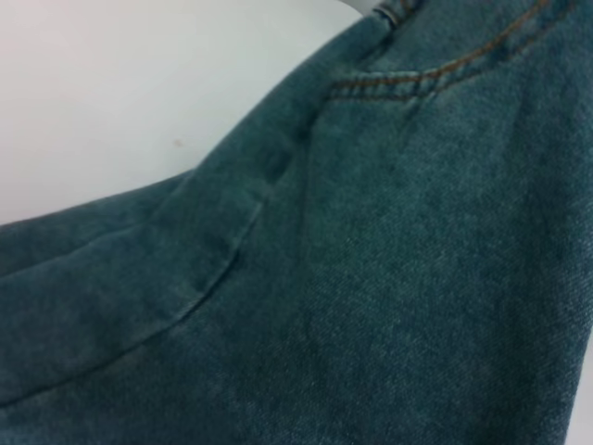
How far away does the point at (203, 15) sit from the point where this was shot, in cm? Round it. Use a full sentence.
The camera sees the point at (203, 15) at a depth of 44 centimeters.
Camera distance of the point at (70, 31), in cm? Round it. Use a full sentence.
The point at (70, 31) has a depth from the camera of 34 centimeters.
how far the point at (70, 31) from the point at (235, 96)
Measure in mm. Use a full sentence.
A straight line from the point at (70, 31) to the point at (235, 96) would be 109 millimeters long.
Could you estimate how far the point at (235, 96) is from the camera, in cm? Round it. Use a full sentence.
Measured from the camera, the point at (235, 96) is 39 centimeters away.
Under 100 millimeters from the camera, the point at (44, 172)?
no
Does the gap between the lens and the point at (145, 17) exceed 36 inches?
no
